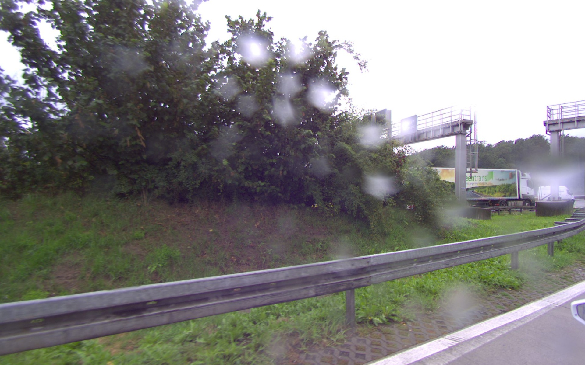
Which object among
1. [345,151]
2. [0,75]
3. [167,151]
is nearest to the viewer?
[0,75]

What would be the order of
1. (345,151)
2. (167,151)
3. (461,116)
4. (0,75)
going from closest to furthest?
(0,75), (167,151), (345,151), (461,116)

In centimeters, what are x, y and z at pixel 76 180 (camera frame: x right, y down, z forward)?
(-464, -8, 637)

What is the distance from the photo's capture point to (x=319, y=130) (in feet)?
23.6

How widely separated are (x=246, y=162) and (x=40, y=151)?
3787 millimetres

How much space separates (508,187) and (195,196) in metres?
33.0

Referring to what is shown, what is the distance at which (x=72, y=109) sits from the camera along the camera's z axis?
197 inches

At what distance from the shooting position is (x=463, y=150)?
19613 mm

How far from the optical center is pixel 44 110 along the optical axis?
4.91 meters

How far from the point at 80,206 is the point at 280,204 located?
414cm

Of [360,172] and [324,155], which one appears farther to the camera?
[360,172]

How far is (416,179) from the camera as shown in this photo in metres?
8.98

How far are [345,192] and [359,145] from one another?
3.95ft

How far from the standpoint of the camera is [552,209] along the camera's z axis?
19310mm

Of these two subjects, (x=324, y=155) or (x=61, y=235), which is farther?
(x=324, y=155)

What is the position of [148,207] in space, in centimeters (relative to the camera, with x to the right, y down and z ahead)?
(-295, 44, 606)

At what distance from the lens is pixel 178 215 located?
20.2 feet

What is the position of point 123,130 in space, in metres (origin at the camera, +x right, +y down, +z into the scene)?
(-3.29, -1.00, 5.76)

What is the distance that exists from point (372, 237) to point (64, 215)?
626 centimetres

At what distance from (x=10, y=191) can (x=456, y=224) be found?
11.0 meters

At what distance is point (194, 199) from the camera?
662 centimetres

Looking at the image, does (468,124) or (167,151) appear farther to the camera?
(468,124)

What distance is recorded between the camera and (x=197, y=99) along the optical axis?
18.4 feet
